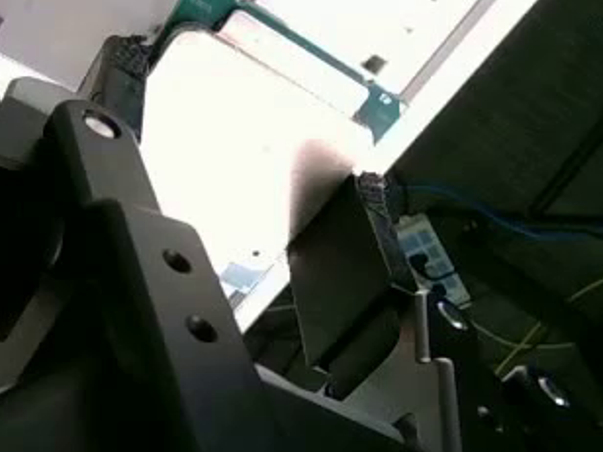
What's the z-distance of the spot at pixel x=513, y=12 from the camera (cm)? Depth: 36.1 cm.
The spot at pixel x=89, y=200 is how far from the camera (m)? I'd say 0.093 m.
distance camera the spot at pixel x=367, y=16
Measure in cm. It's 35.7 cm away.
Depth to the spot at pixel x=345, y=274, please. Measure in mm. I'd estimate 149 mm.
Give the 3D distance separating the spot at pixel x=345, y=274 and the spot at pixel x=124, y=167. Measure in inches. The distance is about 2.3 in.
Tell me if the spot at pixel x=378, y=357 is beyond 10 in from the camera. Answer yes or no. No
